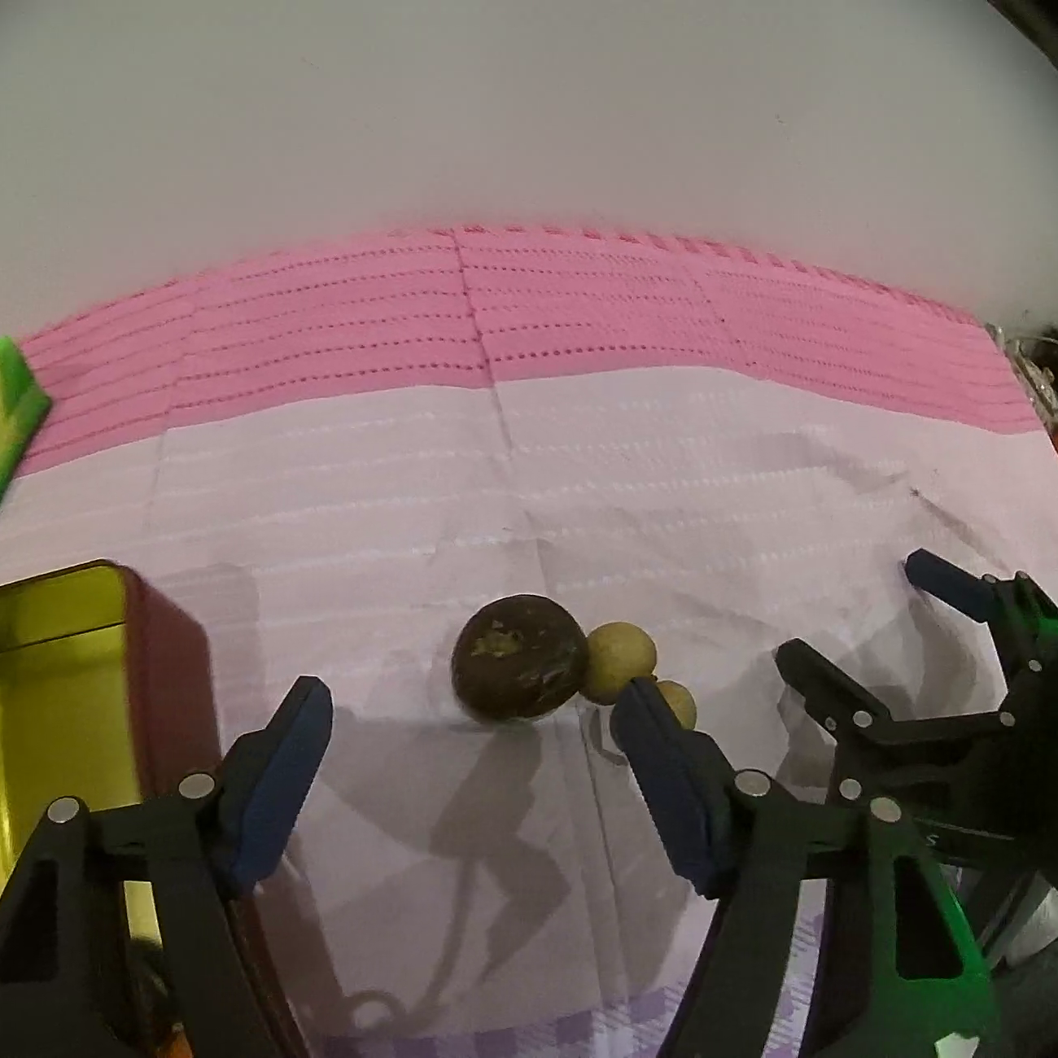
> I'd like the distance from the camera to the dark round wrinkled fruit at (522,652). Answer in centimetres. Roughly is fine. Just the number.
14
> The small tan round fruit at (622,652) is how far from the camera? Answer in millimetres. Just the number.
144
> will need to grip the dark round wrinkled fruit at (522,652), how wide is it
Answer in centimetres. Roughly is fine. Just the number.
4
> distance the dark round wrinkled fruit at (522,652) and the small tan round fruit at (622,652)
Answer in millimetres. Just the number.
31
